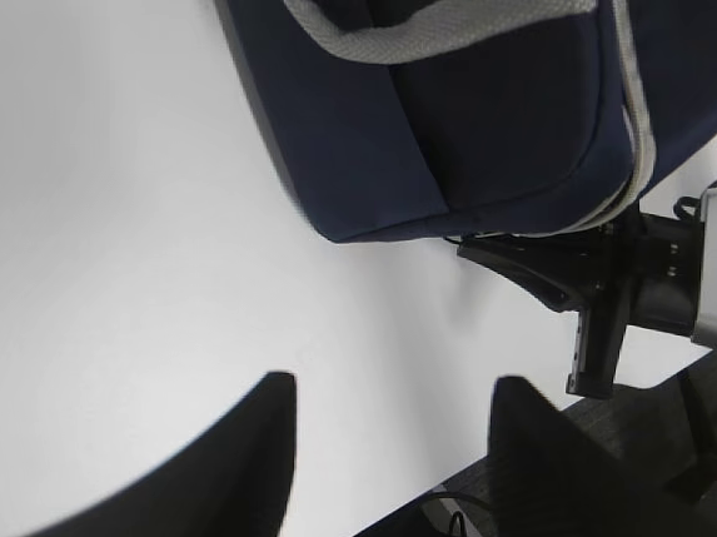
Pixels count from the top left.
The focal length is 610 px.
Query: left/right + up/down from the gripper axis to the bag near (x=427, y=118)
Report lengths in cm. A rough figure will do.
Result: Right by 1 cm, up by 5 cm.
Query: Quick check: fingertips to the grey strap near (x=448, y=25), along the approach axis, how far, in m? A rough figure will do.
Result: ~0.11 m.
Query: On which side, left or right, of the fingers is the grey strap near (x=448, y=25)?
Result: Right.
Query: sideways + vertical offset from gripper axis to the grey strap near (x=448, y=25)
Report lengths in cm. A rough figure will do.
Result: Right by 2 cm, up by 8 cm.
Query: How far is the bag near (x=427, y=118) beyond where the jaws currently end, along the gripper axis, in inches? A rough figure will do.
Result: ~5 in.
